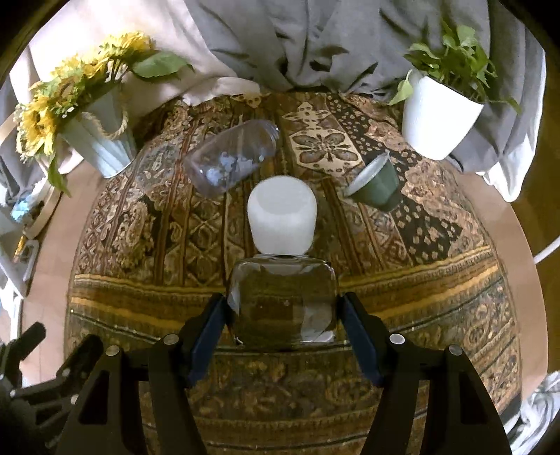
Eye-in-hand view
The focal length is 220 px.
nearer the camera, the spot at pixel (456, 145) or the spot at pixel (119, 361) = The spot at pixel (119, 361)
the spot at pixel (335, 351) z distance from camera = 6.8 inches
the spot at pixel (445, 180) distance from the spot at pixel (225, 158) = 13.1 inches
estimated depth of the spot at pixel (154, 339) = 7.1 inches
